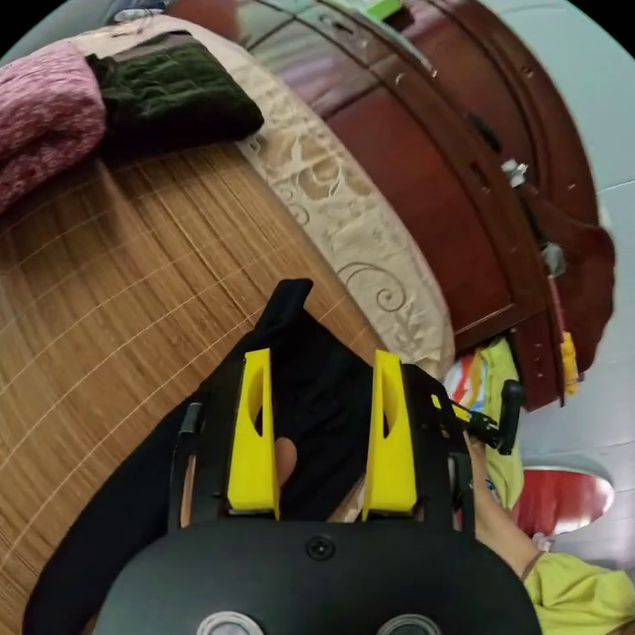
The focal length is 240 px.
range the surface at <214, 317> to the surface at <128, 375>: 13.1 centimetres
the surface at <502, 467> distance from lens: 46.4 centimetres
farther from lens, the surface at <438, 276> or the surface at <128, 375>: the surface at <438, 276>
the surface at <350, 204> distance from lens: 47.7 centimetres
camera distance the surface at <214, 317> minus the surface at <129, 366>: 8.4 centimetres
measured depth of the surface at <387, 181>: 49.9 centimetres
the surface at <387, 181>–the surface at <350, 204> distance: 11.7 centimetres
